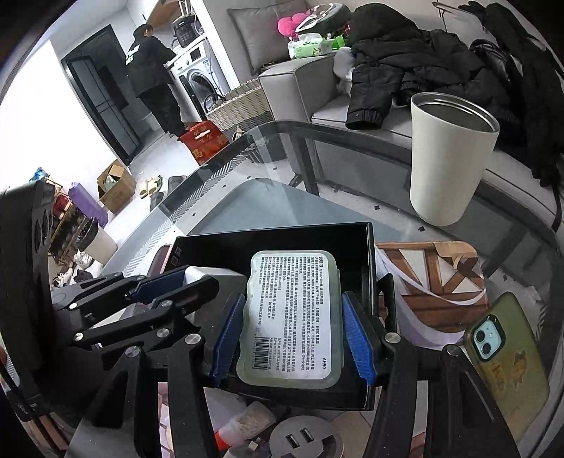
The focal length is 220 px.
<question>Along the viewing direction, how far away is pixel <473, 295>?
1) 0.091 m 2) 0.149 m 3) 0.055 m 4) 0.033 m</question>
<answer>2</answer>
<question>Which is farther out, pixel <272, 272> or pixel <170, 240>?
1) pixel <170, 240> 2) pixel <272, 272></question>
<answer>1</answer>
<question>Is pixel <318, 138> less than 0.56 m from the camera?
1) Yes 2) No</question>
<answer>1</answer>
